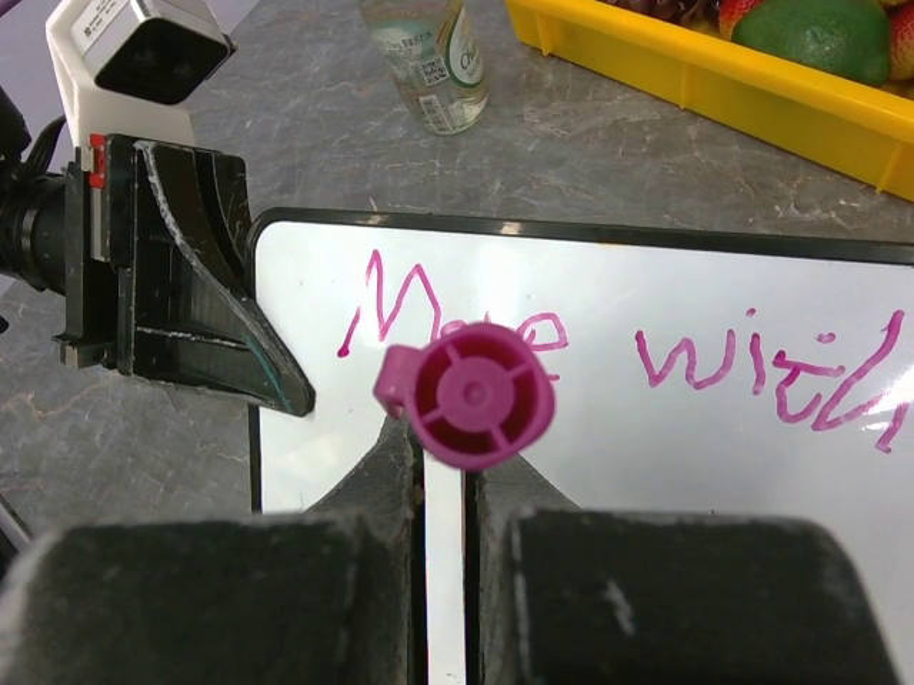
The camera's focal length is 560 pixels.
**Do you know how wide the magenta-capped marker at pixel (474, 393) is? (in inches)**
0.7 inches

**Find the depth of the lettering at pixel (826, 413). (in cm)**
15.2 centimetres

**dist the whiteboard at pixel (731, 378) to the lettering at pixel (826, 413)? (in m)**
0.025 metres

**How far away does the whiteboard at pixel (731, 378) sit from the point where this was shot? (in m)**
0.162 metres

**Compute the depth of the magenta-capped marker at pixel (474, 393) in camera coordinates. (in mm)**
68 millimetres

